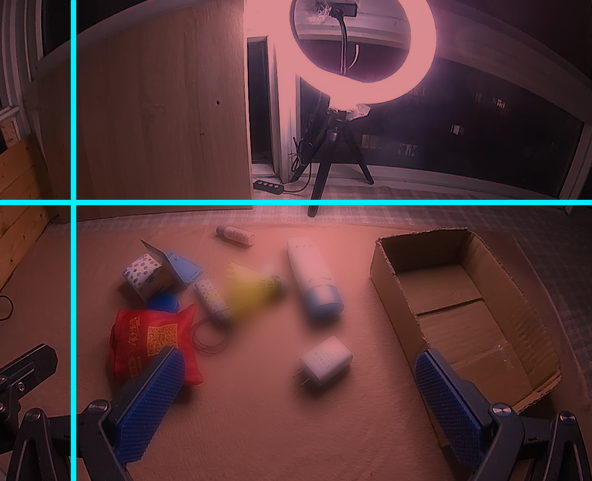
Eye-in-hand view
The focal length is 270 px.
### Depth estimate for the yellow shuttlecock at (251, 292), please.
around 316 millimetres

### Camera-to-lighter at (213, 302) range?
around 335 millimetres

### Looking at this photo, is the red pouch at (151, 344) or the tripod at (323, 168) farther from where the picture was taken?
the tripod

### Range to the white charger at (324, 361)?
around 258 millimetres

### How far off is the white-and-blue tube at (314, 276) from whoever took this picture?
around 341 millimetres

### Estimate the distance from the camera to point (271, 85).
around 474 millimetres

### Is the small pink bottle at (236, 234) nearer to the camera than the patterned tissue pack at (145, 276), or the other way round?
the patterned tissue pack

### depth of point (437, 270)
around 373 millimetres

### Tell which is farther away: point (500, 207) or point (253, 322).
point (500, 207)

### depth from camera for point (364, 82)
around 363 millimetres

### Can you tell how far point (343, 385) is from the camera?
around 257 millimetres

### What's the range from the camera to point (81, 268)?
around 409 millimetres

